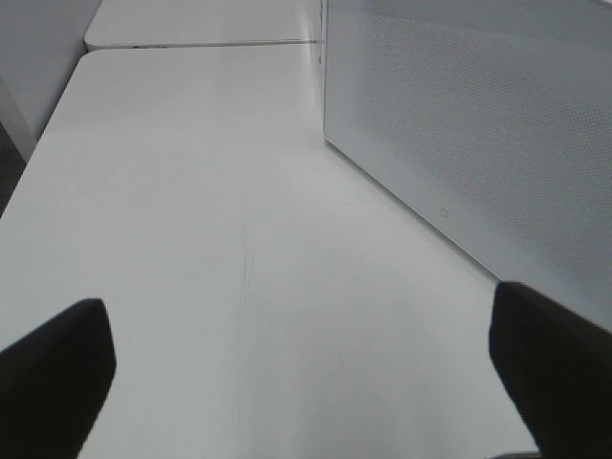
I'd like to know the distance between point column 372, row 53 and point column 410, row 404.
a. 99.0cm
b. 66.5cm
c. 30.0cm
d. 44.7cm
c
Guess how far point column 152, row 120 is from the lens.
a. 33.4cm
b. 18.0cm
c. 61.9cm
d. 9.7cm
c
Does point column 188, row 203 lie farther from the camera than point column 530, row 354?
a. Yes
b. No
a
